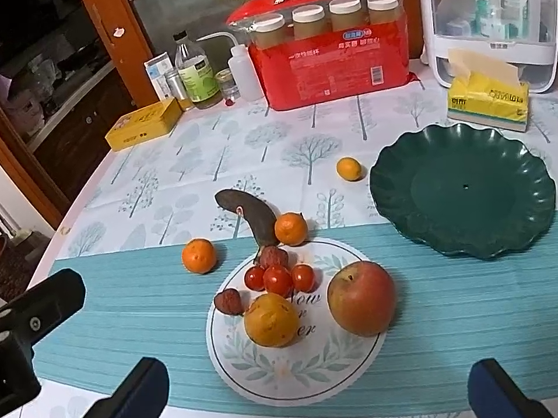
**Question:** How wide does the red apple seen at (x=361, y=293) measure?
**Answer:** 6.3cm

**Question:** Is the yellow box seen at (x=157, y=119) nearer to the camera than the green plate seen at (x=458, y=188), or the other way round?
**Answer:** The green plate

